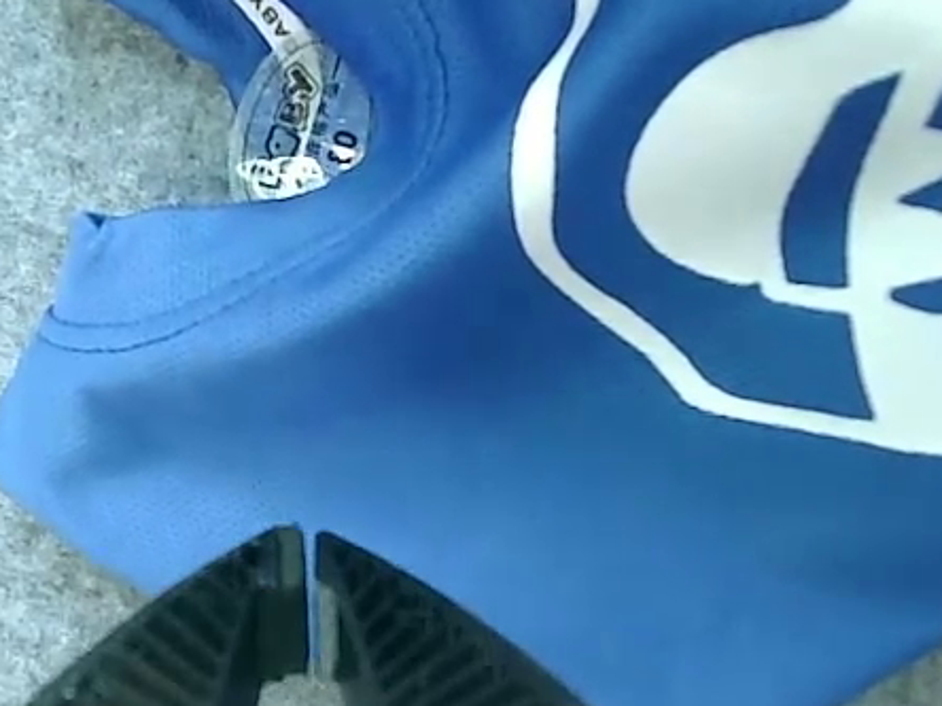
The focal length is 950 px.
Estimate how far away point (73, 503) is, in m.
0.175
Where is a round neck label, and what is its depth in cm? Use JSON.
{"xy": [304, 117], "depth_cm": 16.7}
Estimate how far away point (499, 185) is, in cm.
12.2
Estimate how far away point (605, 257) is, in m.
0.133
